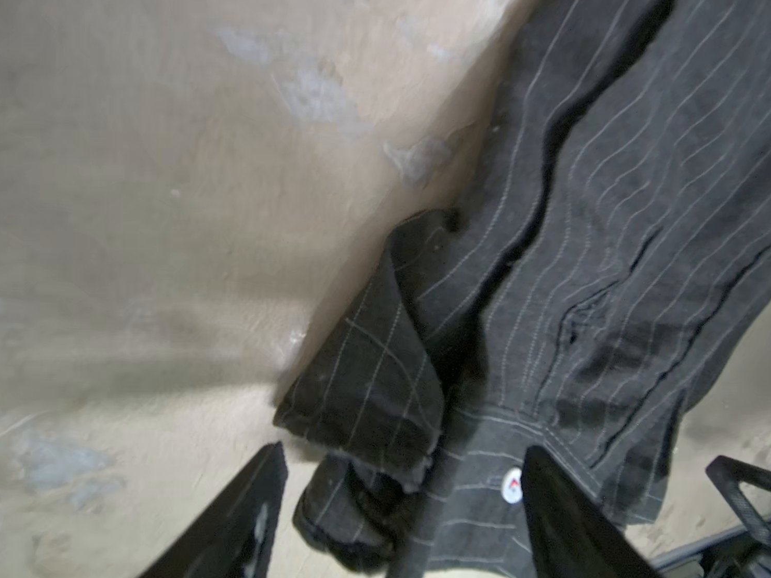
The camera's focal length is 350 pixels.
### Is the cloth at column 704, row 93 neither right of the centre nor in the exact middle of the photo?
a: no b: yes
a

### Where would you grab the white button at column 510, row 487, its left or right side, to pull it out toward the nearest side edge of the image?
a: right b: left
a

